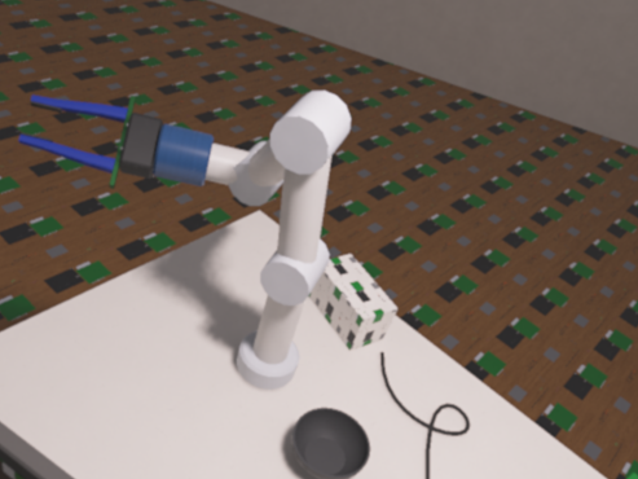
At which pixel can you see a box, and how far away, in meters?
(352, 303), 0.933 meters

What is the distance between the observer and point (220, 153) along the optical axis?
84.2cm

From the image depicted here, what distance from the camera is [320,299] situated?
996 mm

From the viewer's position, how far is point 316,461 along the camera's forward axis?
79.8cm

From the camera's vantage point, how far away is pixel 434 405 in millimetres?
918

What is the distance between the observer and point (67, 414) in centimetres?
76.6

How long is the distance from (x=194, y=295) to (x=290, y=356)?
0.615 feet

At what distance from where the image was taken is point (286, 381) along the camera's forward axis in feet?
2.854

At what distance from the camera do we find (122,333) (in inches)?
34.62

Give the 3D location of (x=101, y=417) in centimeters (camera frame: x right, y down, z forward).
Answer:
(-26.4, 21.6, 77.5)

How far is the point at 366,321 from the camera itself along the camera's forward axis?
3.033ft

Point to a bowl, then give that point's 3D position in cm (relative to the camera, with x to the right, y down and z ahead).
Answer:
[330,444], at (1.4, 26.0, 82.2)

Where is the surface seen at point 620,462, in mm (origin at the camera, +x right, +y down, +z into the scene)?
(904, 673, 1984)
